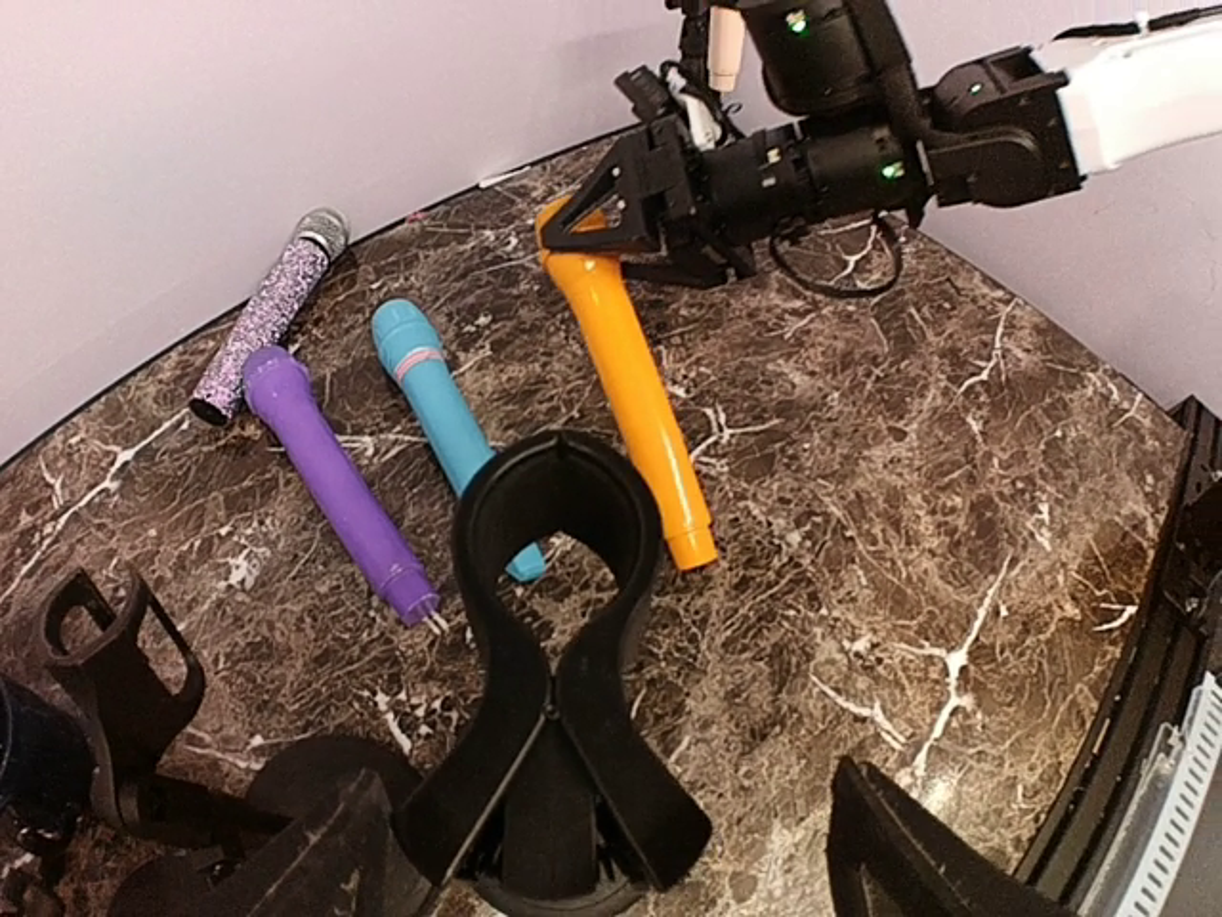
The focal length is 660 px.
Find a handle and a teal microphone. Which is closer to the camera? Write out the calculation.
Handle: at (587, 277), depth ≈ 36.8 cm
Teal microphone: at (405, 339), depth ≈ 43.4 cm
Compare the depths: 36.8 < 43.4
Answer: handle
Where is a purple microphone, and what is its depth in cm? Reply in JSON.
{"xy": [281, 402], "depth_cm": 40.1}
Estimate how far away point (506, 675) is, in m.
0.11
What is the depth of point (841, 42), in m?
0.23
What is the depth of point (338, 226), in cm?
52.9
